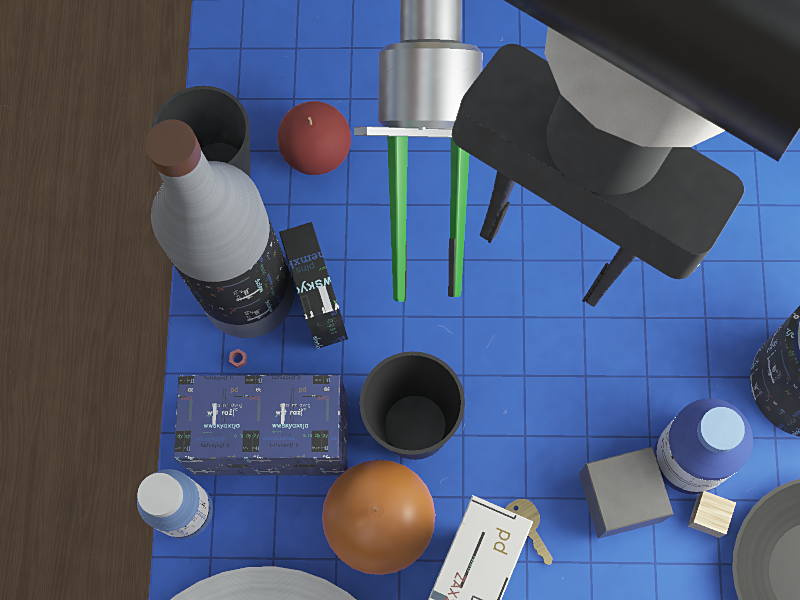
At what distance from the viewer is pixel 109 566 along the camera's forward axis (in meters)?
1.655

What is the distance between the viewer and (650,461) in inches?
36.27

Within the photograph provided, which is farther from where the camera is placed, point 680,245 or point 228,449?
point 228,449

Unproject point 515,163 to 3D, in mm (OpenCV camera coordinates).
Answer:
(49, -58, 534)

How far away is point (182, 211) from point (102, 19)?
119.9cm

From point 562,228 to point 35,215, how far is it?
1020 millimetres

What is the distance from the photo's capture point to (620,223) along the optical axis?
52.5 centimetres

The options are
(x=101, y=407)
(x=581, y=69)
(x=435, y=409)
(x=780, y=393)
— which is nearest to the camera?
(x=581, y=69)

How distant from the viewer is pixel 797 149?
41.10 inches

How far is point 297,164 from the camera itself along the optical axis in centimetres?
101.8

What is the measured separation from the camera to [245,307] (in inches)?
36.87

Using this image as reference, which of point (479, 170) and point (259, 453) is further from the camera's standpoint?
point (479, 170)

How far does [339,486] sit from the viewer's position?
912 millimetres

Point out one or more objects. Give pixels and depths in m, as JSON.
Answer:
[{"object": "cup", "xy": [412, 404], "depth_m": 0.989}, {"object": "cube", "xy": [711, 514], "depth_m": 0.934}]

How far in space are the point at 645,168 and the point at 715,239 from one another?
4.6 centimetres

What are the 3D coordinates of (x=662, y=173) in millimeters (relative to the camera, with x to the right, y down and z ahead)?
(111, -54, 528)

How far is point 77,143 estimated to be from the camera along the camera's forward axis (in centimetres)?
183.6

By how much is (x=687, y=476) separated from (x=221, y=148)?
0.468m
